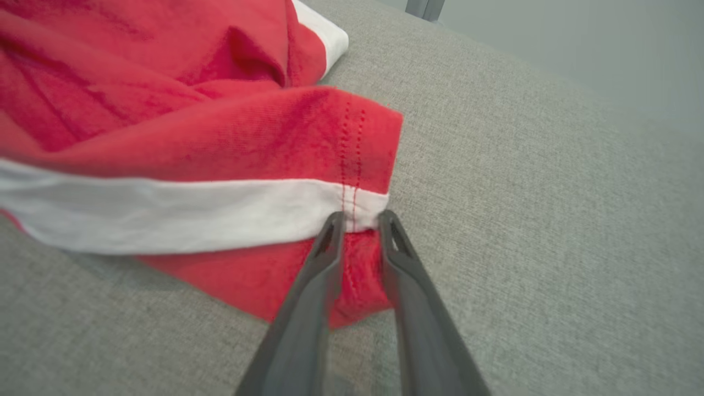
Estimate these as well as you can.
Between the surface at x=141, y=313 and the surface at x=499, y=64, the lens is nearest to the surface at x=141, y=313.
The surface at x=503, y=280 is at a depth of 12.4cm.
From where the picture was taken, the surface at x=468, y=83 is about 20.6cm away.
